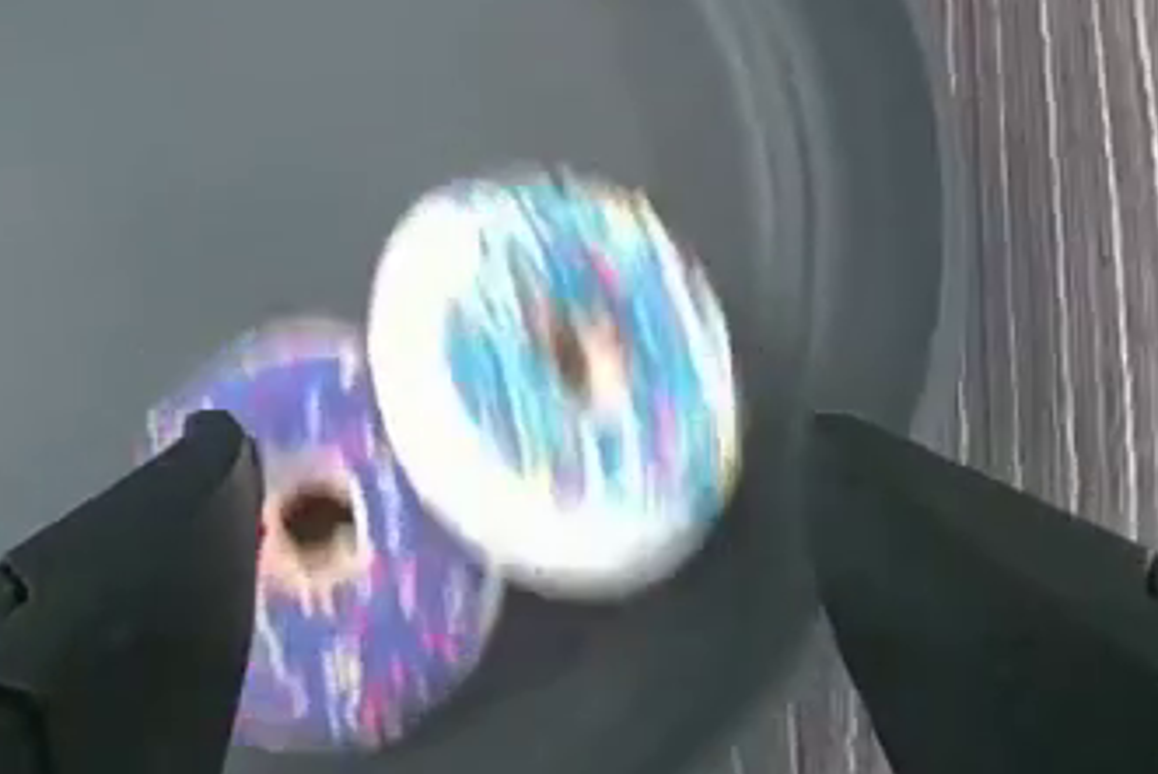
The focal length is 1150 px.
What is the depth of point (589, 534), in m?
0.129
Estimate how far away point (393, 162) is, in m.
0.168
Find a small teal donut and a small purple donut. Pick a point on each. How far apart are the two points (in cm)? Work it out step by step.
Small teal donut: at (551, 358), depth ≈ 13.1 cm
Small purple donut: at (379, 600), depth ≈ 13.6 cm
Gap in the image plane ≈ 3.5 cm
Depth gap = 13.6 − 13.1 = 0.5 cm
Total distance = √(gap in the image plane² + depth gap²) = √(3.5² + 0.5²) = 3.5 cm
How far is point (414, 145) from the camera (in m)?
0.168
